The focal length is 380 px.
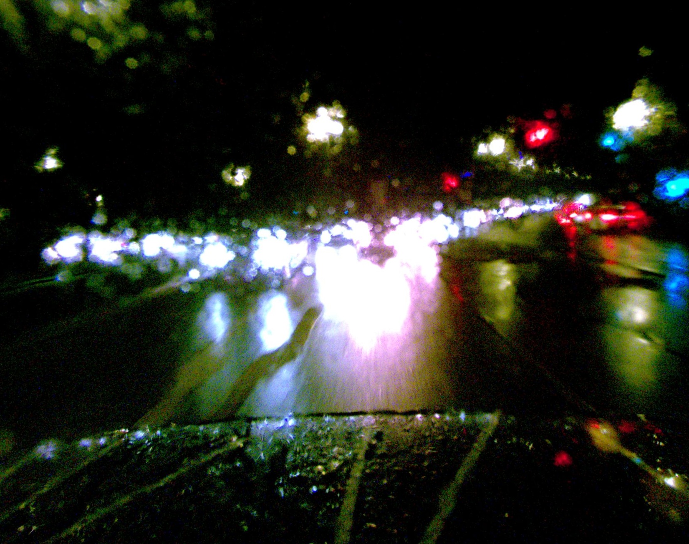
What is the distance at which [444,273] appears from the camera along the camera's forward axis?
10760mm

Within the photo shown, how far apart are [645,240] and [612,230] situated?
165 centimetres

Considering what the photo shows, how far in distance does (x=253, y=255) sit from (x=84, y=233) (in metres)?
80.7

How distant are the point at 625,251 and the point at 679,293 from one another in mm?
3898

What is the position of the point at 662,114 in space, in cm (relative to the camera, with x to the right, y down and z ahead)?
(1722, -844, 1851)

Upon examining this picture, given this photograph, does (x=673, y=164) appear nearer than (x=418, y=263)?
No

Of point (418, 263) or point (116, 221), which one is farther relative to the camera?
point (116, 221)

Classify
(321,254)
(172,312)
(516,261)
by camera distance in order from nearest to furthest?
(172,312) → (516,261) → (321,254)

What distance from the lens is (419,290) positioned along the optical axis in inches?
339

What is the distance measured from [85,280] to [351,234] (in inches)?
628

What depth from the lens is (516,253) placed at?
12.2 meters

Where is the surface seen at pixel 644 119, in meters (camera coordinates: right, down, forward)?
(16.57, -8.30, 18.97)

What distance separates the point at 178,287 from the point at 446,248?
10.6m

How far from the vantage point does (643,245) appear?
63.1ft

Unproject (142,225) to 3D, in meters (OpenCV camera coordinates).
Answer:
(-36.02, -8.54, 70.03)

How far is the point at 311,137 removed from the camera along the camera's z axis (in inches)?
3030

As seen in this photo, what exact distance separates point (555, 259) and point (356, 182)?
55.8 metres

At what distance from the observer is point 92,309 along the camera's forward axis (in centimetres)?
741

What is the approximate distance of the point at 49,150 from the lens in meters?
8.72

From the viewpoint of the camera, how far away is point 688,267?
31.6ft

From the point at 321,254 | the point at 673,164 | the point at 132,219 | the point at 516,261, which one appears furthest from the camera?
the point at 132,219

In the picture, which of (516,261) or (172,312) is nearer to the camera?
(172,312)

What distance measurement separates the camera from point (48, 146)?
865 centimetres
